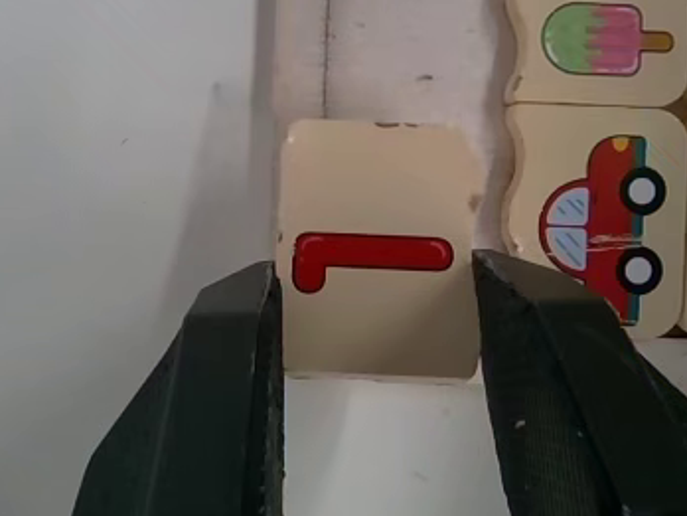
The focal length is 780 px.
Camera-to-car picture tile near (593, 222) range in cm? A rough figure will do.
About 12 cm
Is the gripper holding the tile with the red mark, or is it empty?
The tile with the red mark is between the gripper's two fingers.
The spot at pixel (466, 111) is how far from the camera in cm? A rough figure will do.
About 12 cm
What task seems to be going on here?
Handling picture and number puzzle tiles
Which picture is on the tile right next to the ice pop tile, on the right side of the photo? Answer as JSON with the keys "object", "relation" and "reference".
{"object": "red car tile", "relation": "next to", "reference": "ice pop tile"}
Tell me which of the spot at pixel (549, 153) and the spot at pixel (370, 198) is more distant from the lens.
The spot at pixel (549, 153)
How far does the camera sit from the spot at pixel (156, 410) in cm? A rough figure will do.
About 7 cm
